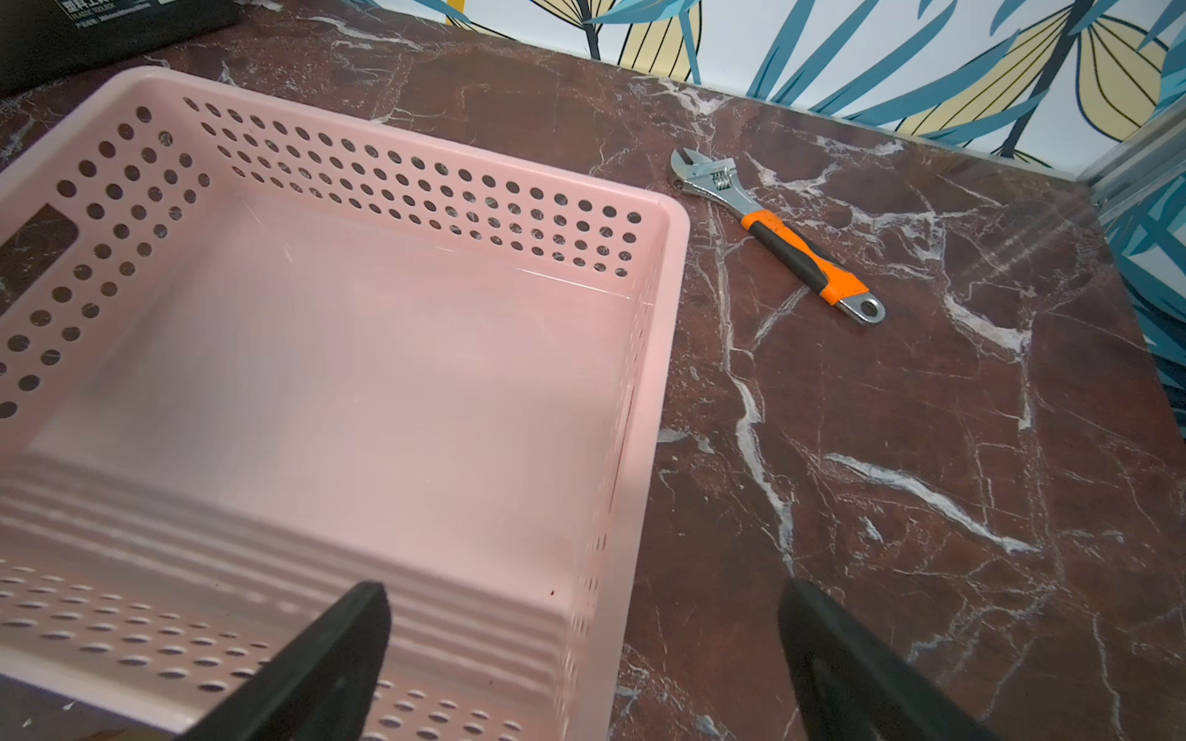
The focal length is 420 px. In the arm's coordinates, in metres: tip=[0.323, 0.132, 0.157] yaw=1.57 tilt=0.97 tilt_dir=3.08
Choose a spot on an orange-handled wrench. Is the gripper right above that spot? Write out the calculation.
Orange-handled wrench: pixel (702, 176)
Spot straight below the gripper: (560, 606)
Offset right in the image ~ 0.106 m
Offset up in the image ~ 0.291 m
Image right, in the arm's axes = (cos(yaw), sin(yaw)) = (cos(1.57), sin(1.57)) = (0.001, 1.000)
Image up, in the arm's axes = (-sin(yaw), cos(yaw)) = (-1.000, 0.001)
Move = offset right * image right + offset up * image up = 0.106 * (0.001, 1.000) + 0.291 * (-1.000, 0.001) = (-0.291, 0.106) m
New position = tip + move = (0.323, 0.132) + (-0.291, 0.106) = (0.032, 0.238) m
Length of the move = sqrt((-0.291)**2 + 0.106**2) = 0.310 m
Lined up (within 0.02 m)? 0.310 >= 0.02, so no
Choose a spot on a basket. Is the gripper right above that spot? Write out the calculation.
Basket: pixel (335, 351)
Spot straight below the gripper: (560, 606)
Offset right in the image ~ -0.149 m
Offset up in the image ~ 0.133 m
Image right, in the arm's axes = (cos(yaw), sin(yaw)) = (cos(1.57), sin(1.57)) = (0.001, 1.000)
Image up, in the arm's axes = (-sin(yaw), cos(yaw)) = (-1.000, 0.001)
Move = offset right * image right + offset up * image up = -0.149 * (0.001, 1.000) + 0.133 * (-1.000, 0.001) = (-0.133, -0.149) m
New position = tip + move = (0.323, 0.132) + (-0.133, -0.149) = (0.190, -0.017) m
Length of the move = sqrt((-0.133)**2 + (-0.149)**2) = 0.200 m
Lined up (within 0.02 m)? 0.200 >= 0.02, so no
